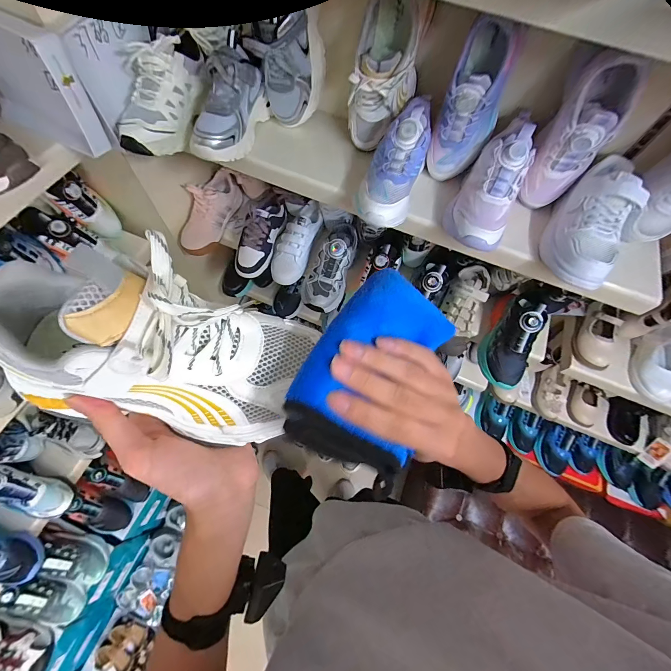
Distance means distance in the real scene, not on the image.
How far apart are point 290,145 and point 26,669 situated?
1.51m

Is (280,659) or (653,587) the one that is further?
(280,659)

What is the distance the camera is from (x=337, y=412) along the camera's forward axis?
19.8 centimetres

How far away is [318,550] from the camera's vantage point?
0.48 m

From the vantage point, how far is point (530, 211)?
0.55m

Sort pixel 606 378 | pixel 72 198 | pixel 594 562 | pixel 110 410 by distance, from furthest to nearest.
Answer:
pixel 606 378
pixel 72 198
pixel 594 562
pixel 110 410

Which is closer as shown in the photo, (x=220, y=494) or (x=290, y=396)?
(x=290, y=396)

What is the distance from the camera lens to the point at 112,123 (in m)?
0.53

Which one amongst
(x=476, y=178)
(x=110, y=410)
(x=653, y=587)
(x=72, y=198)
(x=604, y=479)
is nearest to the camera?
(x=110, y=410)

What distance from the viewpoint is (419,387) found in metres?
0.23

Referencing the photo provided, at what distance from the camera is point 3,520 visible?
30.31 inches

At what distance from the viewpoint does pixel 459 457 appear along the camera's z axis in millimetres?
314

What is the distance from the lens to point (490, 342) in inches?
27.74

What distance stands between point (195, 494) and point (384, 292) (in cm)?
19.9

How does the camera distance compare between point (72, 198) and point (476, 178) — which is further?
point (72, 198)

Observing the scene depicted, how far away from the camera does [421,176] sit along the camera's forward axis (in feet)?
1.97

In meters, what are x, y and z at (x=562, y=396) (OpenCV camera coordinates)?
(0.712, 0.191, 0.960)

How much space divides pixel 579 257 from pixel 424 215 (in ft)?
0.80

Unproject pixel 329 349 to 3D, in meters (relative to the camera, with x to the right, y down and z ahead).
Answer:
(-0.004, 0.009, 0.206)

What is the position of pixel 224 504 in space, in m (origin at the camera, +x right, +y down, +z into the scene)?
(-0.083, 0.126, 0.229)

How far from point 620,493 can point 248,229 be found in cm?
151.8

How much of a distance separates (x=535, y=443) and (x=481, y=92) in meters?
1.15

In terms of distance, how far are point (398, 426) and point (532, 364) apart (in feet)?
3.32
